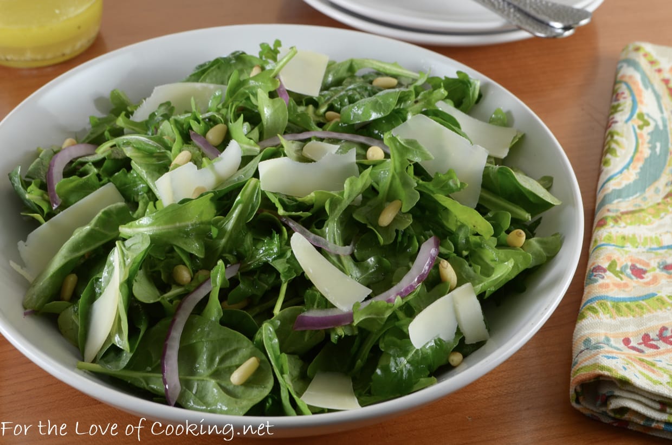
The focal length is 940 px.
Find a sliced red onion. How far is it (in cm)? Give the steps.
Location: (388, 295)
Endpoints: (295, 330), (437, 255)
Size in the image = √((437 - 295)² + (330 - 255)²) = 161 px
Actual size ≈ 7.0 cm
Distance from the camera = focal length · actual size / size in the image = 940 · 7.0 / 161 = 40.9 cm
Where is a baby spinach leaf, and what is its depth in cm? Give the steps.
Location: (198, 367)
Endpoints: (80, 362), (272, 378)
Size in the image = √((272 - 80)² + (378 - 362)²) = 193 px
Actual size ≈ 8.2 cm
Distance from the camera = focal length · actual size / size in the image = 940 · 8.2 / 193 = 39.9 cm
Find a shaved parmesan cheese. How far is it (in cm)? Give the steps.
Location: (103, 312)
Endpoints: (89, 360), (117, 249)
Size in the image = √((117 - 89)² + (360 - 249)²) = 114 px
Actual size ≈ 5.0 cm
Distance from the camera = focal length · actual size / size in the image = 940 · 5.0 / 114 = 41.2 cm
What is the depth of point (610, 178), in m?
0.552
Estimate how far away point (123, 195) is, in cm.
47.4
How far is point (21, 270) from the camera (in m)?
0.439
